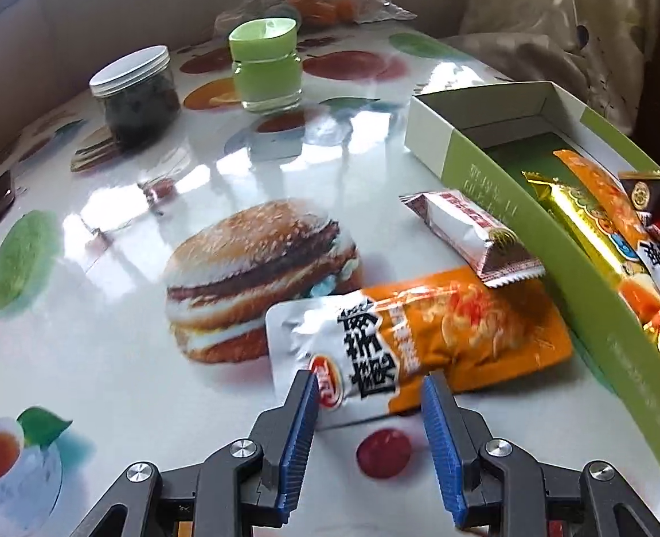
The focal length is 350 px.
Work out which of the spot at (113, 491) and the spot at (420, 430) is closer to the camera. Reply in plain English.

Pretty sure it's the spot at (113, 491).

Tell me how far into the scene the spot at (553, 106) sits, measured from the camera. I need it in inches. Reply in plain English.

About 8.8 inches.

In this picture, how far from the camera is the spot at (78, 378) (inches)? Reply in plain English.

5.2 inches, roughly.

